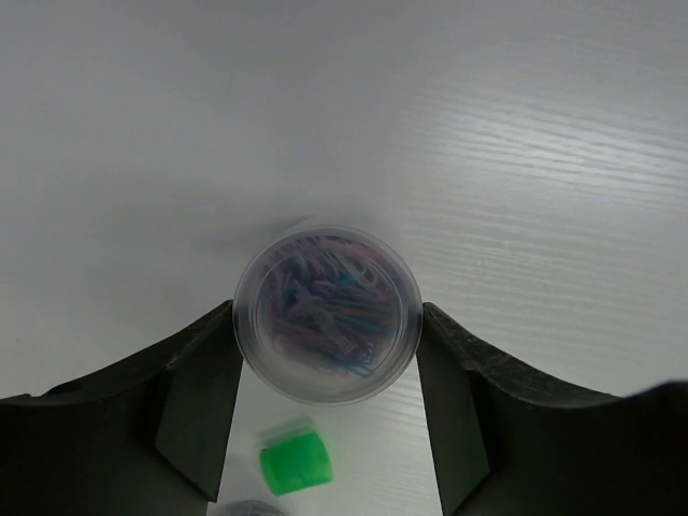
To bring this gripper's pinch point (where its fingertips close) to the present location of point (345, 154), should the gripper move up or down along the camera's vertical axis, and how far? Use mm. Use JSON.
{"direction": "up", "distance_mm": 66}

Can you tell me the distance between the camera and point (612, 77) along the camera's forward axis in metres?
0.18

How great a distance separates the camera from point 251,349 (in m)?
0.14

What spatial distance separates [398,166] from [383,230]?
3.0cm

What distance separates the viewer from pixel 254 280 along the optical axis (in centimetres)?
13.9

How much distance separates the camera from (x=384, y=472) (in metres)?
0.22

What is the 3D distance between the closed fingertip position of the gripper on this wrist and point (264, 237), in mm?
68

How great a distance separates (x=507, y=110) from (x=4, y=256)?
0.26 meters

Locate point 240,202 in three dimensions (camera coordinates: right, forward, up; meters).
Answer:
(-0.050, 0.199, 0.029)

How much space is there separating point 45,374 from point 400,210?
0.20m

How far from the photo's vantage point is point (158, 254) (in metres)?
0.21

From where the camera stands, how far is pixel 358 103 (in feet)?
0.61

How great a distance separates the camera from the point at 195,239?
0.20 m

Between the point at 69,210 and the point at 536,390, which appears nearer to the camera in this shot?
the point at 536,390

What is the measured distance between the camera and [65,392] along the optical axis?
7.2 cm

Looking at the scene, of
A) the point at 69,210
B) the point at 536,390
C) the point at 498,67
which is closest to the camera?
the point at 536,390

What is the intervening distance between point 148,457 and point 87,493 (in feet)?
0.04

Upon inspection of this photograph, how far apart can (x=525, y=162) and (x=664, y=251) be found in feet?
0.25

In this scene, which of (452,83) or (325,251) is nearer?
(325,251)

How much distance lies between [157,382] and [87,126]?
0.17 metres

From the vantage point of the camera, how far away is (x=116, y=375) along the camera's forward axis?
83mm

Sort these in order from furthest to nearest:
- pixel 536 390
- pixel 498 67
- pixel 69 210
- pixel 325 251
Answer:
pixel 69 210 → pixel 498 67 → pixel 325 251 → pixel 536 390

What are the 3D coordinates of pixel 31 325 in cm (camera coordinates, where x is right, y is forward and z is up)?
(-16.5, 21.7, -3.2)

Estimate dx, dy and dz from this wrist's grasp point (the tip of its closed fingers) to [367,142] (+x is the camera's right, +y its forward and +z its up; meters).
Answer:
(0.015, 0.040, 0.071)

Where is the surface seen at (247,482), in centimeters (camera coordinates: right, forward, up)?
(-5.3, 22.4, -11.7)

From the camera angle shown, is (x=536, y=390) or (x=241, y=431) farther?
(x=241, y=431)

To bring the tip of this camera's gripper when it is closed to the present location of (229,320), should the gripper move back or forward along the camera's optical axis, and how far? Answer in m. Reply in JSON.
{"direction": "back", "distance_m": 0.021}
